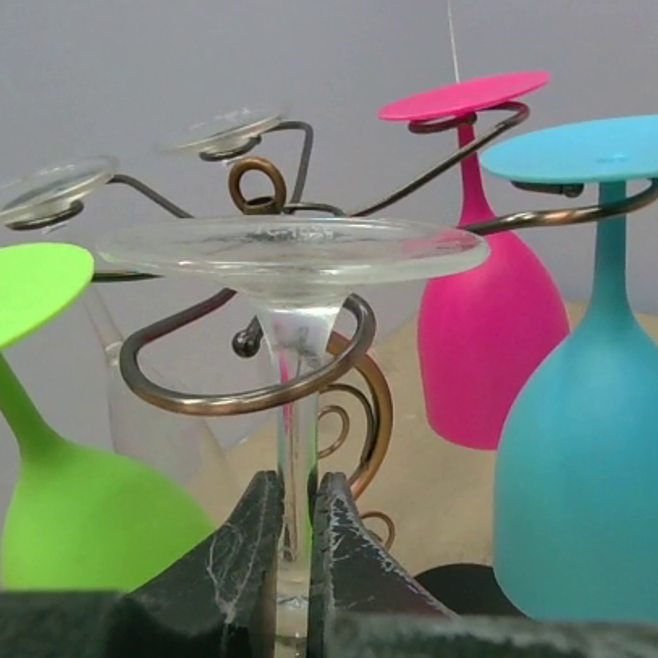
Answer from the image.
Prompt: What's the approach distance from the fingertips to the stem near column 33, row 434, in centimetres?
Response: That'd be 4.7 cm.

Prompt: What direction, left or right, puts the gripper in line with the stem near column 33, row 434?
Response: Left, no doubt.

